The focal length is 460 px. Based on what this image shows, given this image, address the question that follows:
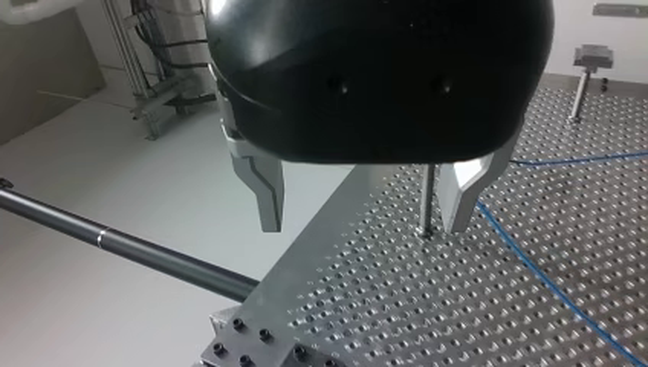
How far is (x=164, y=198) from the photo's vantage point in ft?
5.832

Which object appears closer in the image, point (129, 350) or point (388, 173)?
point (388, 173)

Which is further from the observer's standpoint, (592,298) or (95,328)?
(95,328)

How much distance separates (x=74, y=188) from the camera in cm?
189.0

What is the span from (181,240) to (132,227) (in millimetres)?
223

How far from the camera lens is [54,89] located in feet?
8.150

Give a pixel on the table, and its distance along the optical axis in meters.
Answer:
(398, 305), 0.453 meters

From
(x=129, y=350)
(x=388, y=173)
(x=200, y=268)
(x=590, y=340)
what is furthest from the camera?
(x=129, y=350)

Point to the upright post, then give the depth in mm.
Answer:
(425,201), 494 mm

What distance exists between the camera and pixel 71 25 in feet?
8.132

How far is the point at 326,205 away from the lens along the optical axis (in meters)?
0.578

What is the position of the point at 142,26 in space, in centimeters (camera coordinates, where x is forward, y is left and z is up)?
(198.6, 79.4, 72.9)

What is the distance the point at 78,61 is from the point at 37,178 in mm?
897

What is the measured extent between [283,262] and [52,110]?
251.0 centimetres

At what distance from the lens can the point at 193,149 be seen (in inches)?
80.50

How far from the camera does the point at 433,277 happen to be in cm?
47.3

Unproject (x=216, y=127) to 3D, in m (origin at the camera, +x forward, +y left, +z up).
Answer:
(2.177, 0.529, 0.329)

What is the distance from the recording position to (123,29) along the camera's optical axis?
1903 millimetres

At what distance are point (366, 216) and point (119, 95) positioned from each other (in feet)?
8.069
